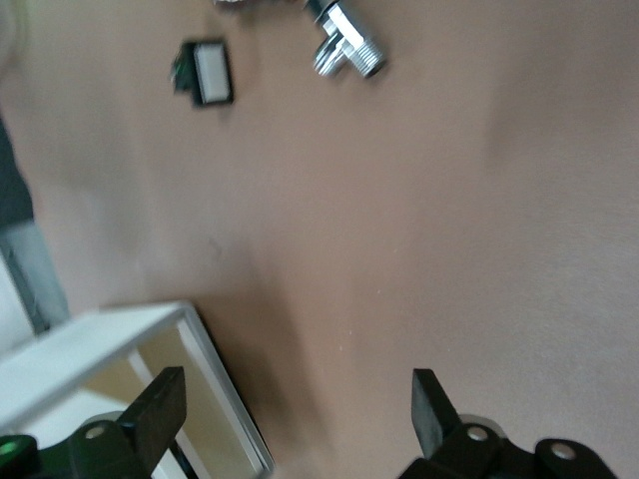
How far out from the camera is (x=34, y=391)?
381 mm

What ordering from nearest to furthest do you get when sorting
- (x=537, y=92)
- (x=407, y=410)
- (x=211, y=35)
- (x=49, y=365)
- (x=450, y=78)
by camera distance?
1. (x=537, y=92)
2. (x=450, y=78)
3. (x=211, y=35)
4. (x=407, y=410)
5. (x=49, y=365)

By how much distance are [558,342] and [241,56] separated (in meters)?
0.308

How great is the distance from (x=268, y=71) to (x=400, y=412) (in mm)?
316

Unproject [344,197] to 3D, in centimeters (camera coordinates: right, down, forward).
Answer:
(1.7, -3.6, 29.9)

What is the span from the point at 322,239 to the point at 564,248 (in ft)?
0.576

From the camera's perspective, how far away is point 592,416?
25.3cm

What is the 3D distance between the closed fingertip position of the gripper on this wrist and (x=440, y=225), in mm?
153

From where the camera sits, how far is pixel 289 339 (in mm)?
411

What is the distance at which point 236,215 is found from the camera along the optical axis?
0.383m

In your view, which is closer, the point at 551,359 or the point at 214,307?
the point at 551,359

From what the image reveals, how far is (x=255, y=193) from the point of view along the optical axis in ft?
1.167

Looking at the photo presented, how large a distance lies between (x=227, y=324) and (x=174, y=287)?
0.330 ft

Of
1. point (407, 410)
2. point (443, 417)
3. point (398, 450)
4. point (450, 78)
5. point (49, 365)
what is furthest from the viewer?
point (49, 365)

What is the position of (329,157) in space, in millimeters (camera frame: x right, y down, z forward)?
(6, -66, 293)

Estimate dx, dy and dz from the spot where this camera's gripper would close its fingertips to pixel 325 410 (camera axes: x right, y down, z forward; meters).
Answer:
(0.014, 0.121, 0.259)

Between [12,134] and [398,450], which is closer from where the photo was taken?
[398,450]

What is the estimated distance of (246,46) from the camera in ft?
0.978

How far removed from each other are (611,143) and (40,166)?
738mm

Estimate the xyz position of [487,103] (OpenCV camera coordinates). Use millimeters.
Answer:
(93, -80, 218)

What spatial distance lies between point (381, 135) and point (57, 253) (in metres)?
0.724

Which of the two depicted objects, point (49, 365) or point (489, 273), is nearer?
point (489, 273)

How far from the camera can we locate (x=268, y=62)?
0.292 metres

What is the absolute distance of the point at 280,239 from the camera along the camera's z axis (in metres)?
0.360

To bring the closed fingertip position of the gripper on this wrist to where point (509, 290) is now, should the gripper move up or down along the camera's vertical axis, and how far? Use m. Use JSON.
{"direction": "up", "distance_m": 0.031}

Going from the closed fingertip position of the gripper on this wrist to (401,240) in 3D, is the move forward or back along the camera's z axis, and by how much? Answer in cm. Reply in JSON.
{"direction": "forward", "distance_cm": 12.1}

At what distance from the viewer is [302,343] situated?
0.401 m
